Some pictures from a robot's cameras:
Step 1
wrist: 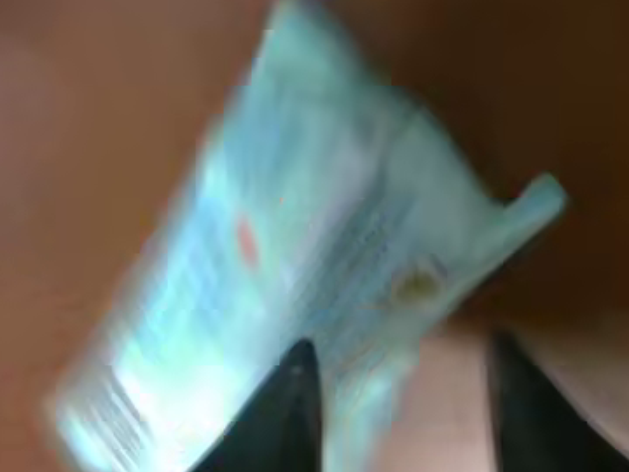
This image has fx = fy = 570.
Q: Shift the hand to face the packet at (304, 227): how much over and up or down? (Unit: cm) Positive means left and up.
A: [+2.0, +0.3]
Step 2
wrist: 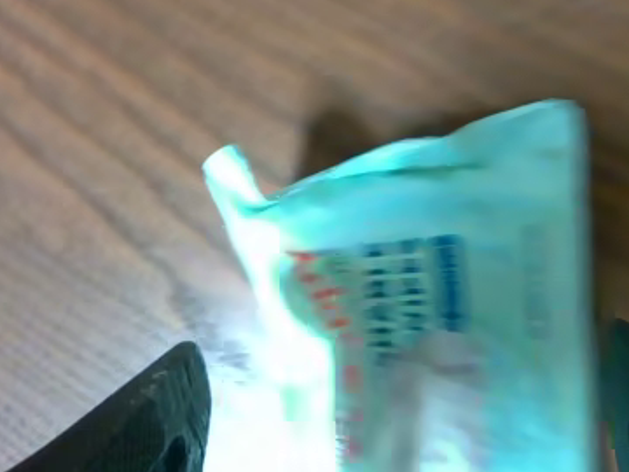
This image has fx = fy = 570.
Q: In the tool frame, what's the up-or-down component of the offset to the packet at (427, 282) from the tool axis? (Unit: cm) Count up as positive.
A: +0.4
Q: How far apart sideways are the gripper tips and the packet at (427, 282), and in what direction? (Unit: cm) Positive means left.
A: -0.8
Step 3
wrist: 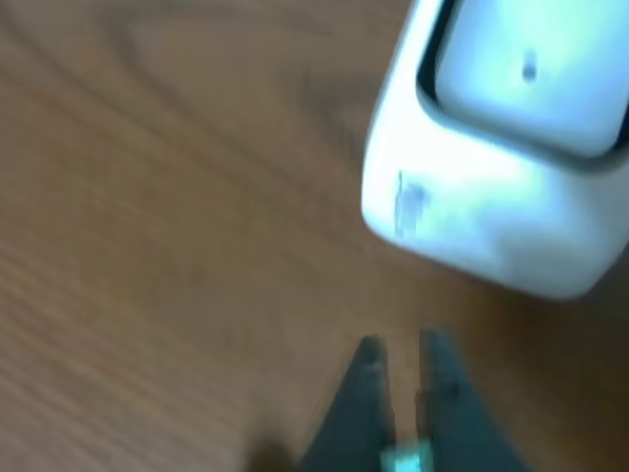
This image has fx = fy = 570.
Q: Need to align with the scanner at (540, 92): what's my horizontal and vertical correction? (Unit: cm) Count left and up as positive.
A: [-4.7, +2.2]
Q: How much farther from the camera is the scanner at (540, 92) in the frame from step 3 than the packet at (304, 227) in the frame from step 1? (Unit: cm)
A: 3.8
